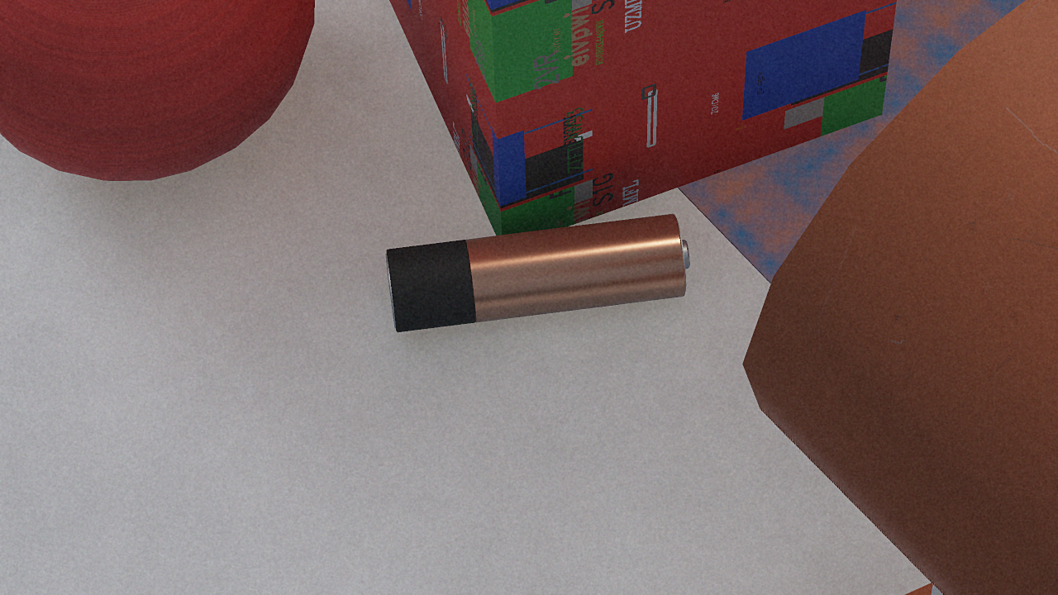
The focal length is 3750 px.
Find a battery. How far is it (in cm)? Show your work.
Location: (536, 273)
Edge pixels: (389, 291), (689, 253)
Size in pixels = √((689 − 389)² + (291 − 253)²) = 302 px
Actual size ≈ 5.1 cm
Depth = focal length × actual size / size in pixels = 3750 × 5.1 / 302 = 63.3 cm
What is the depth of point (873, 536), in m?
0.624
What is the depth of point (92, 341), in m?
0.644
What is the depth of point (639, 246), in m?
0.634
